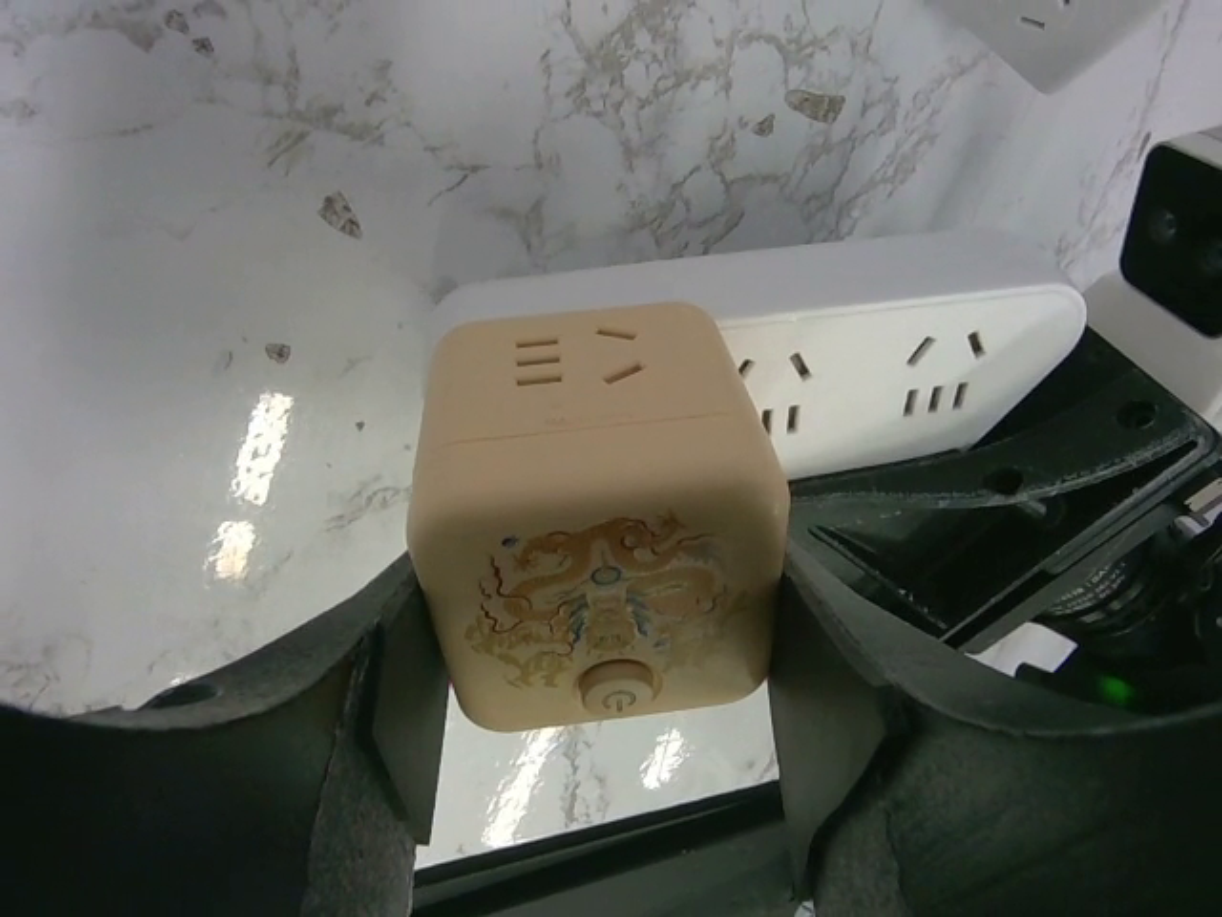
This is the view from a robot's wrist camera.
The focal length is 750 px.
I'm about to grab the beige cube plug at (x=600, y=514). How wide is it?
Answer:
Approximately 5.5 cm.
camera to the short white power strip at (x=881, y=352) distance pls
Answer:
Its depth is about 16.4 cm.
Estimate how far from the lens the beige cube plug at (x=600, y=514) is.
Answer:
About 10.6 cm.
